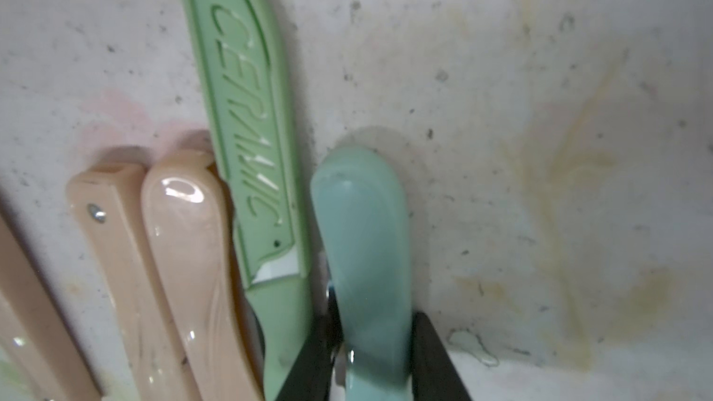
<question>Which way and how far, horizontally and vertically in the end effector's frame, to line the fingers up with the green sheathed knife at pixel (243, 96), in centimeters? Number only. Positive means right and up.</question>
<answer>[-2.9, 6.7]</answer>
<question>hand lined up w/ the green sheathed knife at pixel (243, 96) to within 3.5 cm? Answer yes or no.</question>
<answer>no</answer>
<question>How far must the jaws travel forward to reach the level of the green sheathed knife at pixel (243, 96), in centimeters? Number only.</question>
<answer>0.7</answer>
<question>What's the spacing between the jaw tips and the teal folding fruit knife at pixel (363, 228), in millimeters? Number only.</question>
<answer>40</answer>
